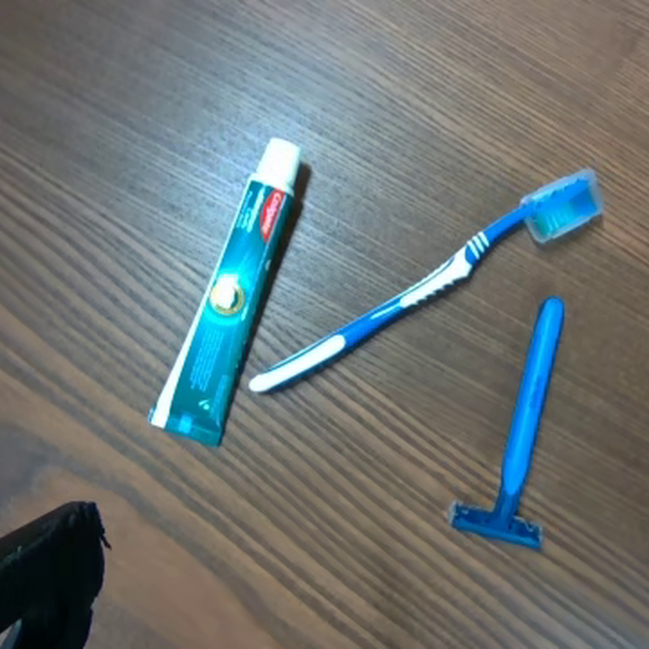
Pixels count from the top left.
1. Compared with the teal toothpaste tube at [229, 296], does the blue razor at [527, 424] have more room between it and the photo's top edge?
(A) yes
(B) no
A
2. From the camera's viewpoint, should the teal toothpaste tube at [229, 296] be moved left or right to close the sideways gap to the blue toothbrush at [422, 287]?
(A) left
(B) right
B
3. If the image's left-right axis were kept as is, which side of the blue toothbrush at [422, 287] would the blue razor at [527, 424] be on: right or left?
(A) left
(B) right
B
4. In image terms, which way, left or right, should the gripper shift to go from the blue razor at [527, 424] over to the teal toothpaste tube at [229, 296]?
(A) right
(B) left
B
